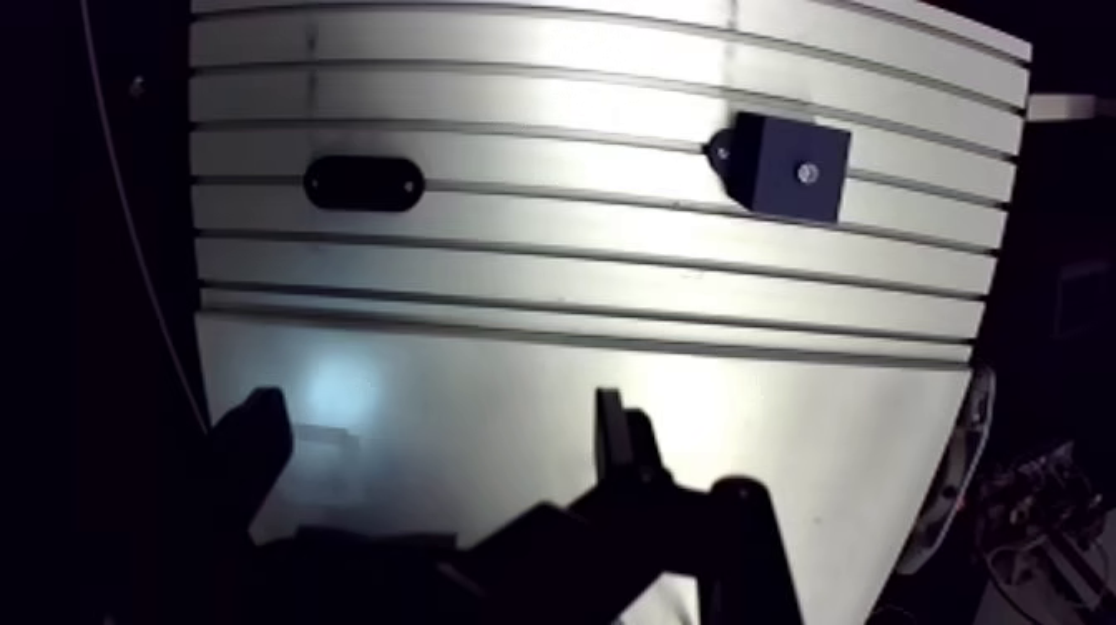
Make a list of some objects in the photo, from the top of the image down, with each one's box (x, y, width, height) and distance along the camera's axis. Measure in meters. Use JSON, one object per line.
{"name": "black box", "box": [719, 113, 131, 110], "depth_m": 0.441}
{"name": "black oval plate", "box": [304, 156, 121, 57], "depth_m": 0.491}

